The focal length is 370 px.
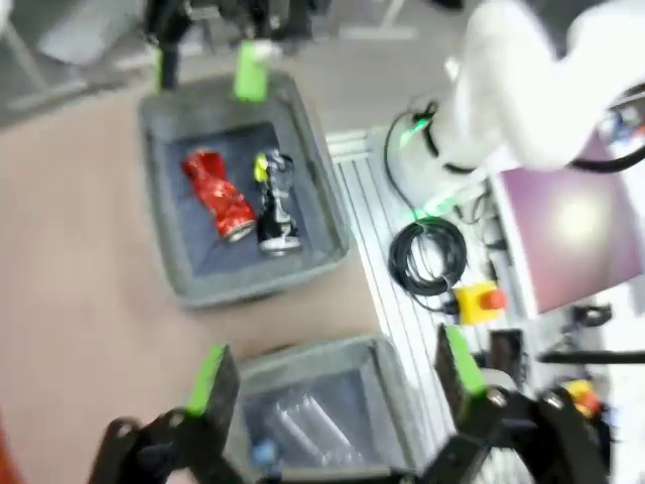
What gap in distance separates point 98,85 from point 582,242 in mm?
1836

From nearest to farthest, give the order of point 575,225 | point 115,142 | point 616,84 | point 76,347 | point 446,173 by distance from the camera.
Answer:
point 616,84
point 76,347
point 115,142
point 446,173
point 575,225

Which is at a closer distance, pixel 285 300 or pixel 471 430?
pixel 471 430

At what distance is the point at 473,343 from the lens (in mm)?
671

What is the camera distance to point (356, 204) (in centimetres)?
68.6

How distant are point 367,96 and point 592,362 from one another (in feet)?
4.339

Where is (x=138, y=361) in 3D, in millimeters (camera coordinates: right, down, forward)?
(-238, 147, 415)

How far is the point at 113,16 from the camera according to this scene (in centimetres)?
134.2

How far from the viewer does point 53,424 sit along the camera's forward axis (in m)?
0.362

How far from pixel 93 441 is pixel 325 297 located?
15.08 inches

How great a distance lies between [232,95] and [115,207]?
0.228m

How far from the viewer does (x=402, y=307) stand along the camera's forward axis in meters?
0.661

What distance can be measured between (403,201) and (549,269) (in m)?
0.350

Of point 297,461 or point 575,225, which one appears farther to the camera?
point 575,225

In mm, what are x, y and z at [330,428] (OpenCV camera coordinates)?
(9, 237, 440)

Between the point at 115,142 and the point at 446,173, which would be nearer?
the point at 115,142

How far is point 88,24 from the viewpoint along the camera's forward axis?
1.306 metres

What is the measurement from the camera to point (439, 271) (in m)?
0.673

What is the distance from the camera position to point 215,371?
10.9 cm

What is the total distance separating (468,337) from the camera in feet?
2.201

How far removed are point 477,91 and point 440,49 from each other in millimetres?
1485

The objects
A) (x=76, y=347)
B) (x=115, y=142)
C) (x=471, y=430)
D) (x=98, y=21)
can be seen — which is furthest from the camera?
(x=98, y=21)

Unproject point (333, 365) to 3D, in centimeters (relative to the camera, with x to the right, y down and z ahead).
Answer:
(1.3, 15.2, 45.4)
